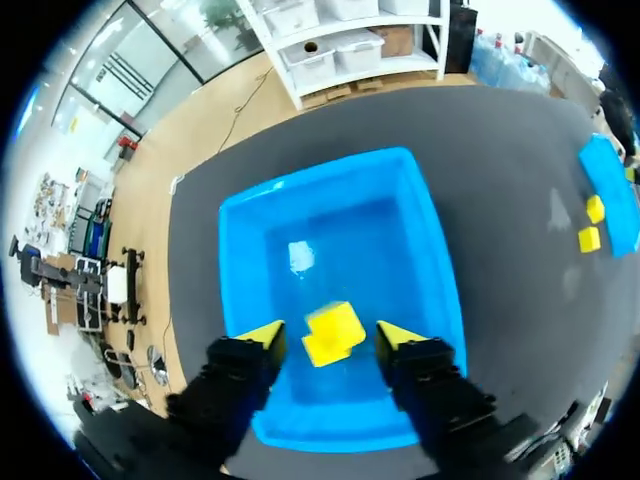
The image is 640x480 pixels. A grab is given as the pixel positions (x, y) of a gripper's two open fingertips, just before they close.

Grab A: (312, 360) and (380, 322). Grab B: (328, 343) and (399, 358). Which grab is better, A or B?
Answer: A

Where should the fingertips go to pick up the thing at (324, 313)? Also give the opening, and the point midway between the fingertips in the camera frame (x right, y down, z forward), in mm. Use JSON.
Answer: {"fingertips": [[304, 353], [376, 304]], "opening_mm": 86, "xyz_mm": [9, 81, 186]}

